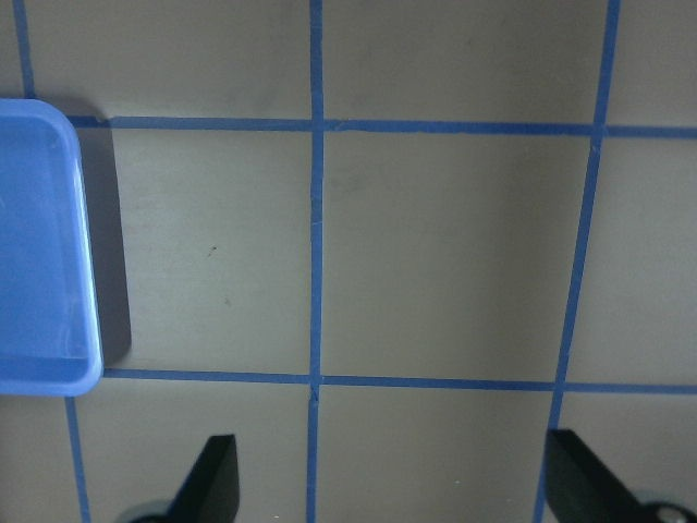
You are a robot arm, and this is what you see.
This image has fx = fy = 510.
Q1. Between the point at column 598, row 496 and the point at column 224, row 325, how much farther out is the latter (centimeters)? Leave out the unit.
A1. 36.7

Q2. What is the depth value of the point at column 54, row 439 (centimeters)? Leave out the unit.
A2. 51.7

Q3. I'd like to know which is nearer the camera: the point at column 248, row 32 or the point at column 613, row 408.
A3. point at column 248, row 32

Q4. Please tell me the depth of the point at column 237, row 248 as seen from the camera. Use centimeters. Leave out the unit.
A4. 46.1

